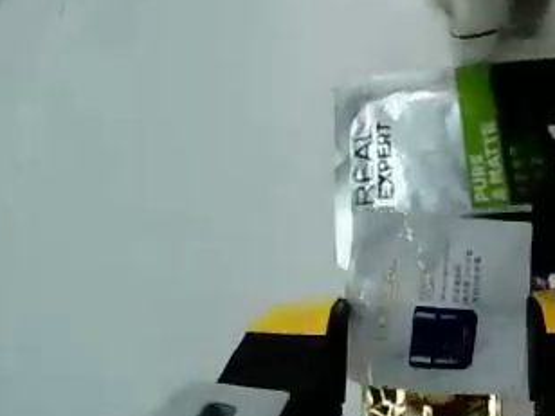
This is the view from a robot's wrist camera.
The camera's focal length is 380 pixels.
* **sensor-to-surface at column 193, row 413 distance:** 3 inches
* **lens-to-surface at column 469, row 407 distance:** 6 inches
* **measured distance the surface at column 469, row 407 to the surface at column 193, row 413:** 5 inches
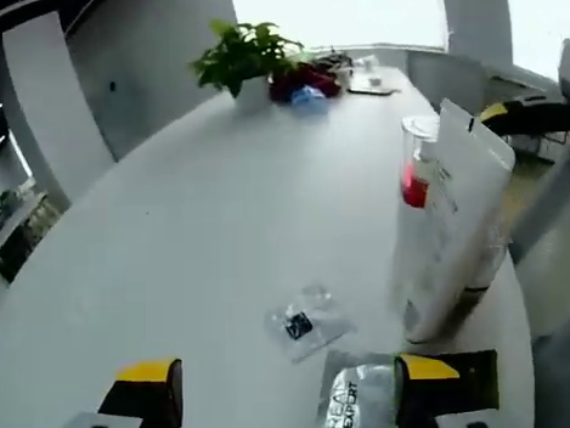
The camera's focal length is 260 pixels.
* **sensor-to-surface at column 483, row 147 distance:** 3 inches
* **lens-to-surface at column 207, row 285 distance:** 11 inches
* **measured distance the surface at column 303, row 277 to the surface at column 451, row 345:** 7 inches
